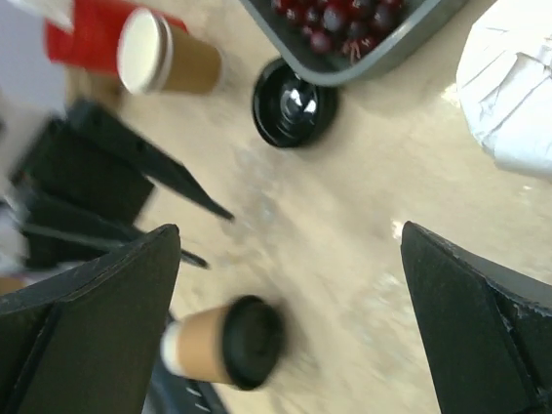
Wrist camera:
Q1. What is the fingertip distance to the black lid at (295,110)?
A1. 25.1 cm.

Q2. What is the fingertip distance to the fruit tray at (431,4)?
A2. 19.6 cm.

